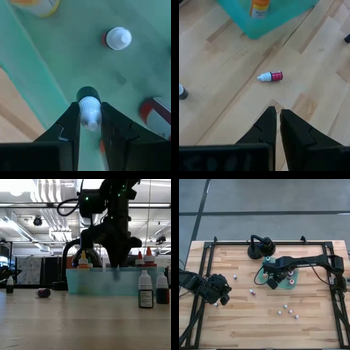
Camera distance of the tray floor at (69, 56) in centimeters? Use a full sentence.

The distance from the camera to the tray floor at (69, 56) is 15.9 centimeters.

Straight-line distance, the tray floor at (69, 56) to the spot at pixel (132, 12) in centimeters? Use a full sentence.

Measured in 3D, the distance from the tray floor at (69, 56) to the spot at pixel (132, 12) is 7.5 centimeters.

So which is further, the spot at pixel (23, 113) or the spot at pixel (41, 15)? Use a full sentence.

Ranking the spot at pixel (23, 113) and the spot at pixel (41, 15) by depth, the farther comes out as the spot at pixel (23, 113).

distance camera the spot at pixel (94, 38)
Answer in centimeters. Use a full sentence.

In this image, the depth of the spot at pixel (94, 38) is roughly 15.5 centimeters.

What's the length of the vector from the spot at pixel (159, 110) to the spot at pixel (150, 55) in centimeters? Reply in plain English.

Straight-line distance, the spot at pixel (159, 110) to the spot at pixel (150, 55): 5.7 centimeters.

